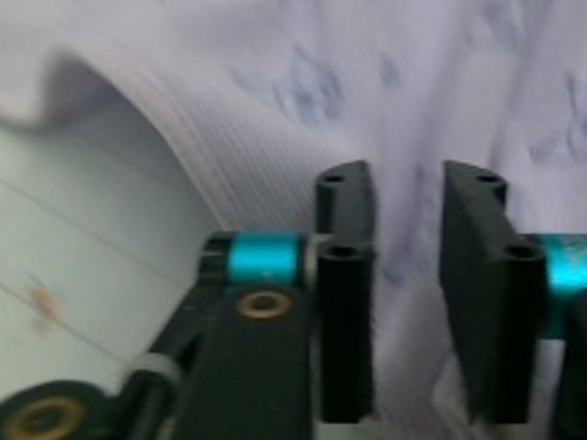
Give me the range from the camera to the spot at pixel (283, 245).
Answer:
Depth: 8.3 centimetres.
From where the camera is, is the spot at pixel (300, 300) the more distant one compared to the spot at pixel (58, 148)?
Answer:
No.
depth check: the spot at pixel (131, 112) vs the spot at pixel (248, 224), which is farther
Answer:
The spot at pixel (131, 112) lies farther out.
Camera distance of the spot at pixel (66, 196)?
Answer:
Around 14.4 centimetres.
